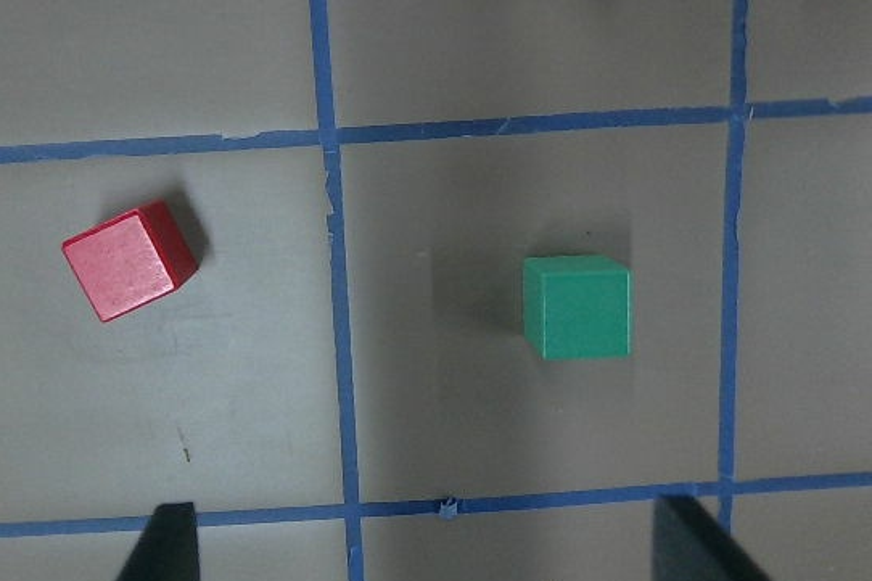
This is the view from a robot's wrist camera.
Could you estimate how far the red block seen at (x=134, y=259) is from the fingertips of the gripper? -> Around 11.1 inches, I'd say.
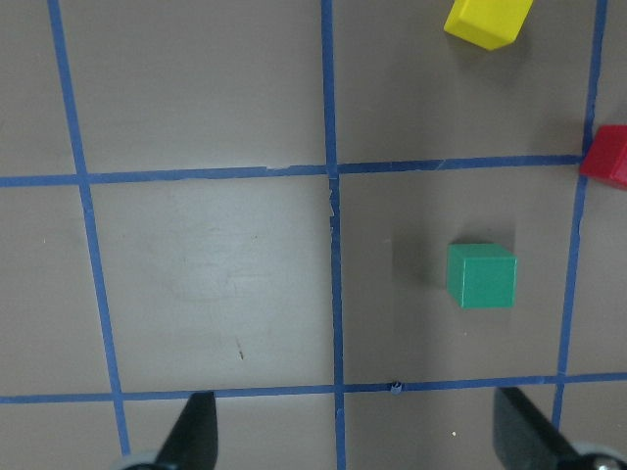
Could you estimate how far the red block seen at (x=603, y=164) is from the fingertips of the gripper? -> Around 13.7 inches, I'd say.
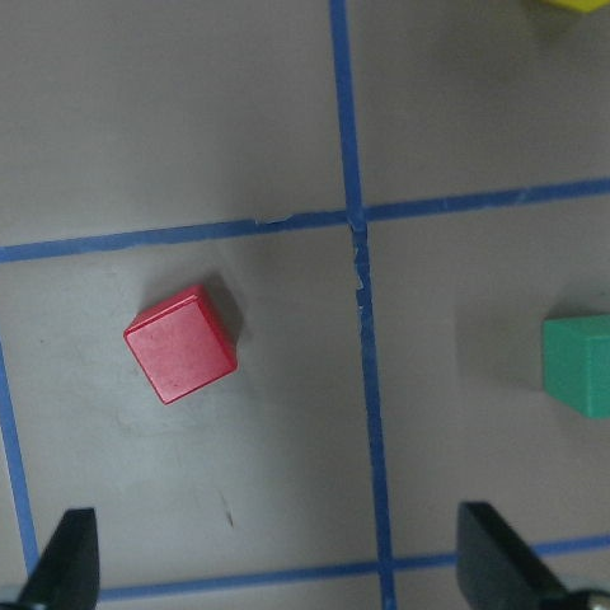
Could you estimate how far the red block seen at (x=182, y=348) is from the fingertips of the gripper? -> Around 7.0 inches, I'd say.
